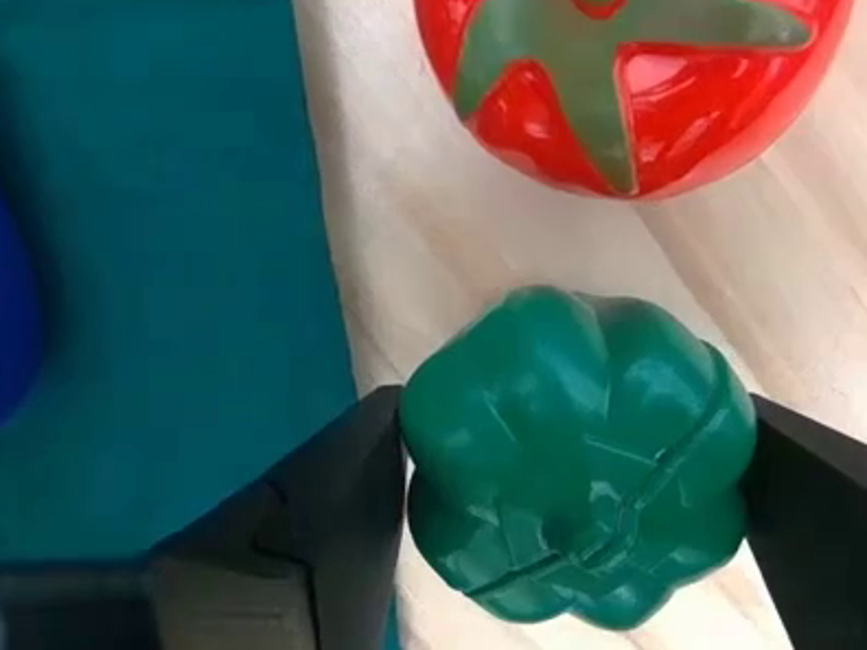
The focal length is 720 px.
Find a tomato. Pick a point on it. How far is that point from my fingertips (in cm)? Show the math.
Where the fingertips would meet: at (562, 425), depth ≈ 10.9 cm
Tomato: at (633, 20), depth ≈ 7.9 cm
Forward = object depth − fingertip depth = 7.9 − 10.9 = -3.0 cm
Right of the fingertips ≈ 0.5 cm
Down from the fingertips ≈ -5.0 cm
Total distance = √(forward² + right² + down²) = √((-3.0)² + 0.5² + (-5.0)²) = 5.9 cm
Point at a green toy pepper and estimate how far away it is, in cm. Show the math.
Location: (579, 423)
Opposite edges: (407, 445), (746, 469)
Size in pixels = √((746 − 407)² + (469 − 445)²) = 340 px
Physical size ≈ 4.4 cm
Depth = focal length × physical size ÷ size in pixels = 720 × 4.4 ÷ 340 = 9.3 cm
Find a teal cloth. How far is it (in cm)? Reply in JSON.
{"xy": [97, 9], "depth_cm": 12.6}
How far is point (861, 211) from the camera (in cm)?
12.6
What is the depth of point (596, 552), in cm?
8.9
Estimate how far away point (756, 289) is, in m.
0.131
